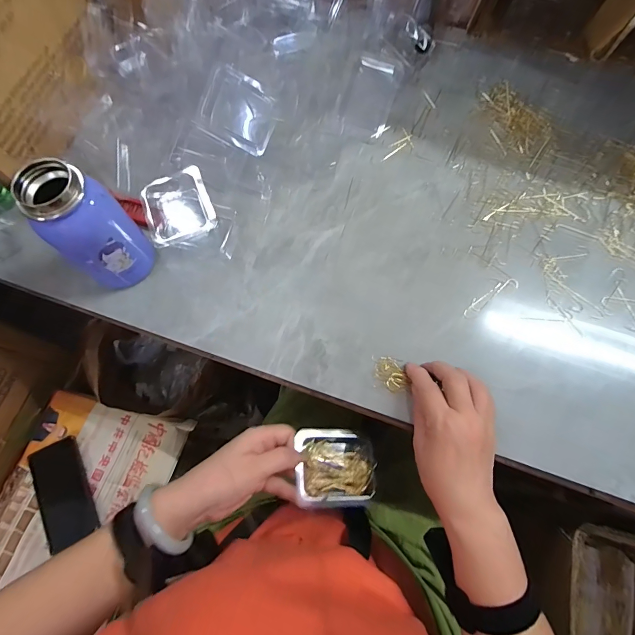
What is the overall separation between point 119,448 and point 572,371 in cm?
69.0

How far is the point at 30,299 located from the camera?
24.23 inches

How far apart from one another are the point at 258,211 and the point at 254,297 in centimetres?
12.0

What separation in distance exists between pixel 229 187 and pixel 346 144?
0.17 m

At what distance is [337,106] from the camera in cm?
50.7

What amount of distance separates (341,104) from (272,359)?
0.37 metres

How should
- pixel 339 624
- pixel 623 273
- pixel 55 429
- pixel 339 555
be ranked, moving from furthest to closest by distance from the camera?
pixel 55 429, pixel 623 273, pixel 339 555, pixel 339 624

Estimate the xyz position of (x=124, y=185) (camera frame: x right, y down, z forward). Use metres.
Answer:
(-0.245, -0.168, 0.463)

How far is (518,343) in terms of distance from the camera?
1.329ft

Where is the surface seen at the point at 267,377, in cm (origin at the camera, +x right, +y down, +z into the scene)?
(-5.6, 6.8, 41.3)

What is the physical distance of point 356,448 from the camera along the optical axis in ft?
1.31

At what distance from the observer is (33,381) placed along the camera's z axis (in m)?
0.66

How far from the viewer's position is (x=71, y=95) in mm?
498

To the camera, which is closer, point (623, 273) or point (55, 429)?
point (623, 273)

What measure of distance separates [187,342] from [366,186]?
29.9 centimetres

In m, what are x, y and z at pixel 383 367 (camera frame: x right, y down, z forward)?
(0.070, 0.054, 0.391)

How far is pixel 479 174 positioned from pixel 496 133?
74 mm

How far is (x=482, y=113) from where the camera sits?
51.7 centimetres

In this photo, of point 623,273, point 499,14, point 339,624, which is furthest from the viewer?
point 499,14

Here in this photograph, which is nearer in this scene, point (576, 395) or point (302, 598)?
point (302, 598)

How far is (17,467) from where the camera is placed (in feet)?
2.08

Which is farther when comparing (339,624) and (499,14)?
(499,14)

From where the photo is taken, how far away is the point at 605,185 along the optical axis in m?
0.47
